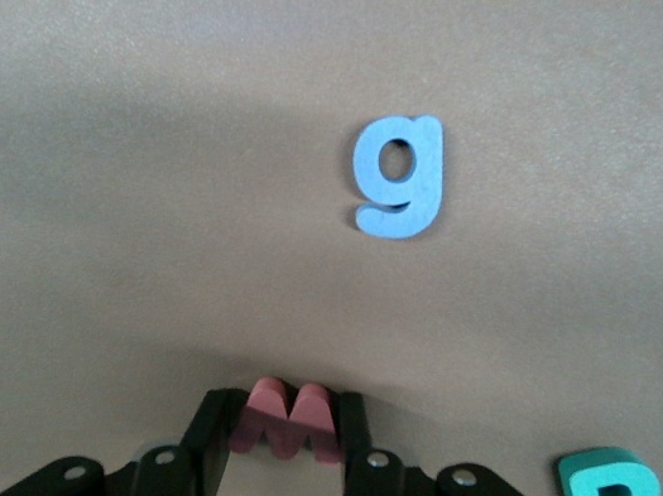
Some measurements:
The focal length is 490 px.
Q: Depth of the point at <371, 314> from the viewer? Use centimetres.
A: It's 14.7 centimetres away.
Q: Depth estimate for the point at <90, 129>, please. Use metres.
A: 0.139 metres.
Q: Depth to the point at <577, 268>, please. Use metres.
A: 0.141 metres, roughly.
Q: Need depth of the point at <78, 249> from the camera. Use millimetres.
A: Roughly 147 millimetres from the viewpoint.
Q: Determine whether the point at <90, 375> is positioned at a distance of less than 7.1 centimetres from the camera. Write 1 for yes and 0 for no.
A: 0
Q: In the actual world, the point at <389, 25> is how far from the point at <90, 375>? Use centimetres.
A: roughly 14.0 centimetres
